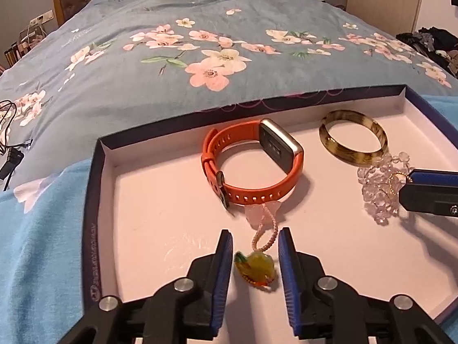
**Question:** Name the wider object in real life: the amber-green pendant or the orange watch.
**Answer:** the orange watch

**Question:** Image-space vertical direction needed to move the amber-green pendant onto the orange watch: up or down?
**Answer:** up

